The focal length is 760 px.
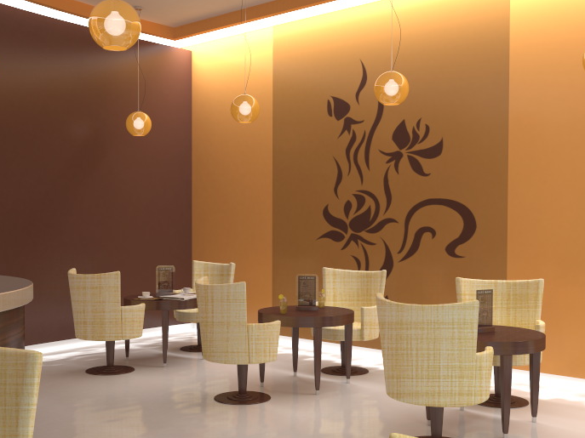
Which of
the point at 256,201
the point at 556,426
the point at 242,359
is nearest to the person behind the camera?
the point at 556,426

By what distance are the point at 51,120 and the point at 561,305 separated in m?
5.81

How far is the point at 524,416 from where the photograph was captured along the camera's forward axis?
5.76m

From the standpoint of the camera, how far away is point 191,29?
9.63 meters

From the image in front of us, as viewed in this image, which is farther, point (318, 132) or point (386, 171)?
point (318, 132)

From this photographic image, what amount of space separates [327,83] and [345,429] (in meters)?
4.52

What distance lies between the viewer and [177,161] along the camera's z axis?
33.2 ft

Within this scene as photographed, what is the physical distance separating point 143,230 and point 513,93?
4.91m

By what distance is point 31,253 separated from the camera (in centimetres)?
839

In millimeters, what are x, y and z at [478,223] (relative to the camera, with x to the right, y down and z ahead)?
(1822, 43, 7380)

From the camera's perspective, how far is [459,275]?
7520 mm

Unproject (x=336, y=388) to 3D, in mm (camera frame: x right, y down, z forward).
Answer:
(396, 1517, 6714)

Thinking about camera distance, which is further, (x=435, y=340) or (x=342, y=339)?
(x=342, y=339)

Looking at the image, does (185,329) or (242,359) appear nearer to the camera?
(242,359)

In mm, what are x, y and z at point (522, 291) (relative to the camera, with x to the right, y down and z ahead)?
(1976, 623, 6474)

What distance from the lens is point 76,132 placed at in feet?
29.2

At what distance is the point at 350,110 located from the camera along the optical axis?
8459 mm

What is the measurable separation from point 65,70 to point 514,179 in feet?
17.0

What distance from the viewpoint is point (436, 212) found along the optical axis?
771 cm

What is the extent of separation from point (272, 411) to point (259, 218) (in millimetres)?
3858

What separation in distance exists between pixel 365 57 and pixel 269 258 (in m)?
2.69

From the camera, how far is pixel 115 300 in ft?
23.4

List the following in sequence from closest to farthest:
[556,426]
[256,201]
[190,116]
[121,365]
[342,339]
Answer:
[556,426]
[342,339]
[121,365]
[256,201]
[190,116]
